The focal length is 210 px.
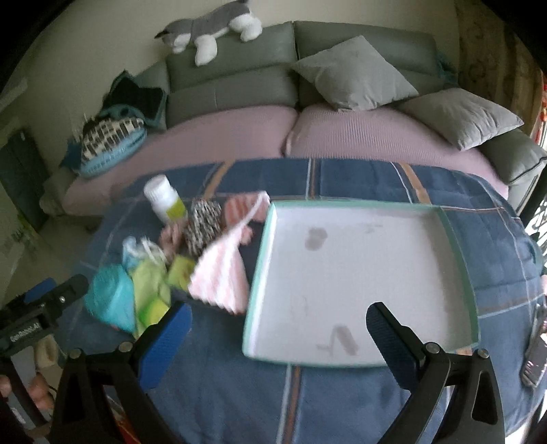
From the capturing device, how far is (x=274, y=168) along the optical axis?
1.461 feet

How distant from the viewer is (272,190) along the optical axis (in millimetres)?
397

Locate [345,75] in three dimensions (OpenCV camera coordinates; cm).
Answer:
(25.6, -62.3, 58.0)

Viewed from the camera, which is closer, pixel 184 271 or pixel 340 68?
pixel 184 271

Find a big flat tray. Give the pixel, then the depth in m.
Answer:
(422, 256), 0.258 m

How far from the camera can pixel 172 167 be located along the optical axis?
57.7cm

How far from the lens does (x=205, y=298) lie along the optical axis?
21.3cm

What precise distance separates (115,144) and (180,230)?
35.59 inches

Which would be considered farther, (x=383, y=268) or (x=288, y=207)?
(x=288, y=207)

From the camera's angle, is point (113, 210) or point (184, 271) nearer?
point (184, 271)

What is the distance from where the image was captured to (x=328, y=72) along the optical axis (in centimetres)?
60.8

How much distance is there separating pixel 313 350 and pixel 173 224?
0.29 meters

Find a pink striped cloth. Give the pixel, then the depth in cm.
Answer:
(222,277), 23.6 cm

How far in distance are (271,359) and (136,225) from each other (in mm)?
402

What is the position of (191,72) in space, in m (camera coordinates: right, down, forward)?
(-0.481, -0.949, 0.822)

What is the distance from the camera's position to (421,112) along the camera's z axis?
0.52 metres

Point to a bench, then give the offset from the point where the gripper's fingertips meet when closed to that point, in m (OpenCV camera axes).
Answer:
(342,402), offset (0.069, 0.138, 0.040)

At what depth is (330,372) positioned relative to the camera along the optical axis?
0.639 feet

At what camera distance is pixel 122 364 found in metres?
0.05

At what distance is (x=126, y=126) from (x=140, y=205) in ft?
2.40
